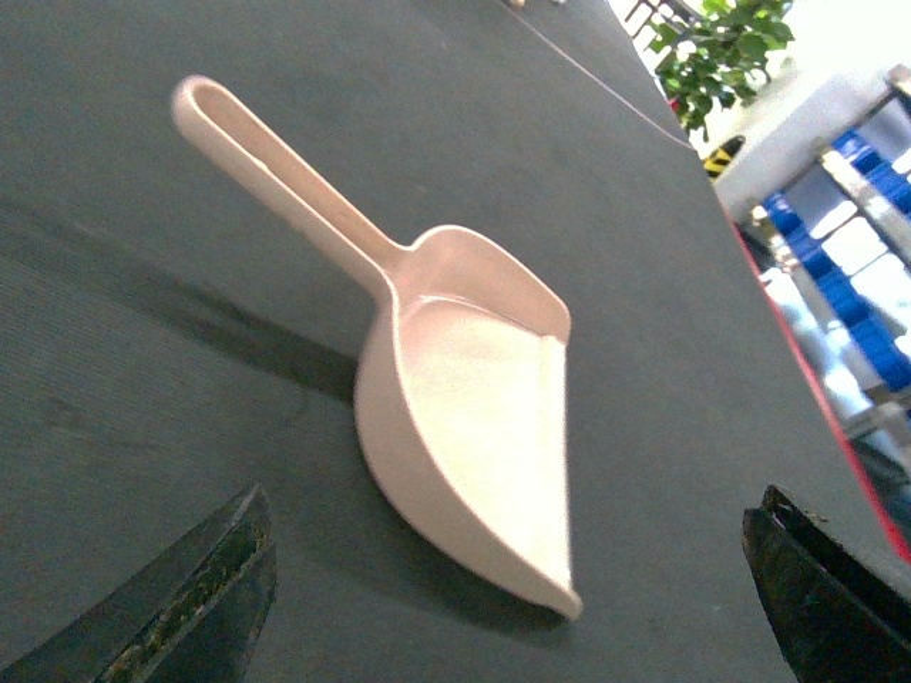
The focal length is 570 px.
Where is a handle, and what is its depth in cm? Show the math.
Pixel: (214, 120)
Opposite edges: (176, 87), (388, 271)
Size in pixels = sqrt((388 - 176)^2 + (271 - 87)^2) = 281 px
Physical size: about 12.4 cm
Depth = focal length * physical size / size in pixels = 570 * 12.4 / 281 = 25.2 cm
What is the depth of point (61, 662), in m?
0.06
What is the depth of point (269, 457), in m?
0.27
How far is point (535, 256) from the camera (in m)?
0.57
